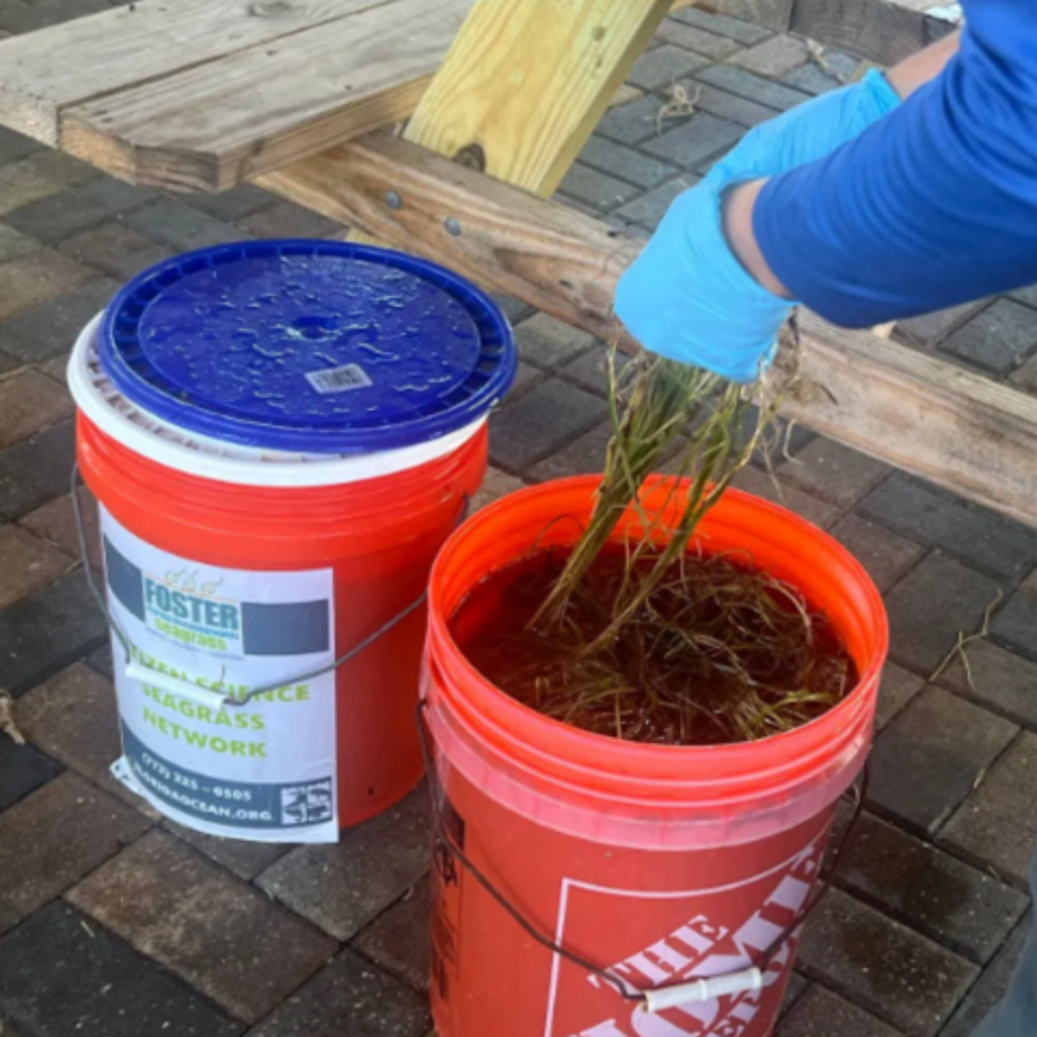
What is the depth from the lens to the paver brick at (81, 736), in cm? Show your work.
Edges: (86, 664), (128, 804)
Physical size parallel to the image plane ≈ 20.9 cm
Size in the image = √((128 − 86)² + (804 − 664)²) = 146 px
Focal length ≈ 1450 px
Distance from the camera = focal length × physical size / size in the image = 1450 × 20.9 / 146 = 207.6 cm
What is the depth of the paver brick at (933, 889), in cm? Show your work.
Edges: (849, 849), (1011, 929)
Physical size parallel to the image plane ≈ 24.3 cm
Size in the image = √((1011 − 849)² + (929 − 849)²) = 181 px
Distance from the camera = focal length × physical size / size in the image = 1450 × 24.3 / 181 = 194.7 cm
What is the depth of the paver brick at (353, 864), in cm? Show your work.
Edges: (257, 885), (426, 801)
Physical size parallel to the image plane ≈ 24.6 cm
Size in the image = √((426 − 257)² + (885 − 801)²) = 189 px
Distance from the camera = focal length × physical size / size in the image = 1450 × 24.6 / 189 = 188.7 cm
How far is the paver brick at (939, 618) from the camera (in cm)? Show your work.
Edges: (892, 653), (978, 572)
Physical size parallel to the image plane ≈ 19.9 cm
Size in the image = √((978 − 892)² + (653 − 572)²) = 118 px
Distance from the camera = focal length × physical size / size in the image = 1450 × 19.9 / 118 = 244.5 cm
